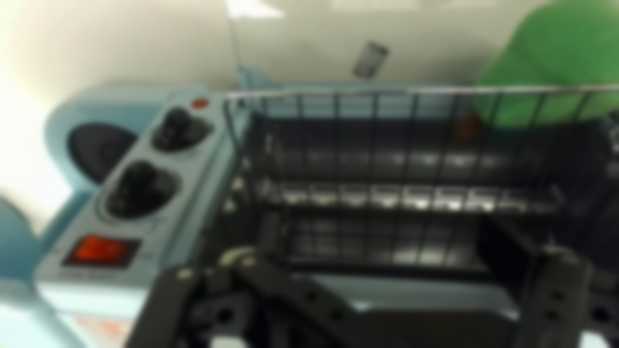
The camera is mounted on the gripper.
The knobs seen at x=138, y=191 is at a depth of 19.7 cm.
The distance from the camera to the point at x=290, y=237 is 35.8 cm.
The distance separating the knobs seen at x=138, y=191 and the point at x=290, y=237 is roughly 18.6 cm.
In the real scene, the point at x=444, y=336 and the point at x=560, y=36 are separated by 16.8 cm, point to point.
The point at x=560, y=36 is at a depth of 18.0 cm.
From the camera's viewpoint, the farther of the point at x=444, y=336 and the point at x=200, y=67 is the point at x=200, y=67.
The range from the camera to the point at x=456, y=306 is 15.5 cm.
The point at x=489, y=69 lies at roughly 21.2 cm from the camera.
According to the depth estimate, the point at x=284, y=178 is 34.5 cm from the camera.
